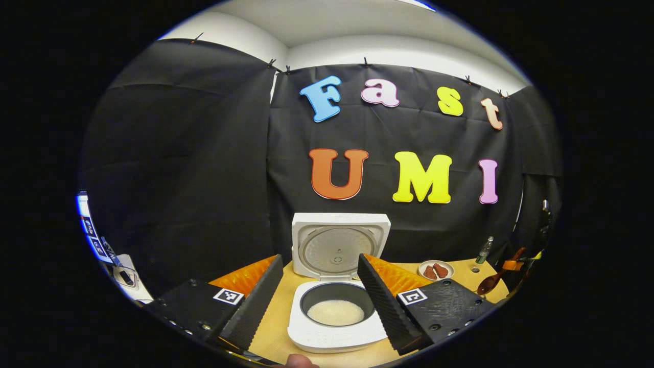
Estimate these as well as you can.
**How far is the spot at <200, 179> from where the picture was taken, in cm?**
Somewhere near 57.5 cm.

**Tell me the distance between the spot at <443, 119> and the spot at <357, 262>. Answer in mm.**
About 917 mm, straight-line.

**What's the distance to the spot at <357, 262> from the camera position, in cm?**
I'd estimate 39.2 cm.

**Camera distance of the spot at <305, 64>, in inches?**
Around 33.5 in.

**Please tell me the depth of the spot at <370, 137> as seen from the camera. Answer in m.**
Its depth is about 0.802 m.

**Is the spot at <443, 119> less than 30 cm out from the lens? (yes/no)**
no

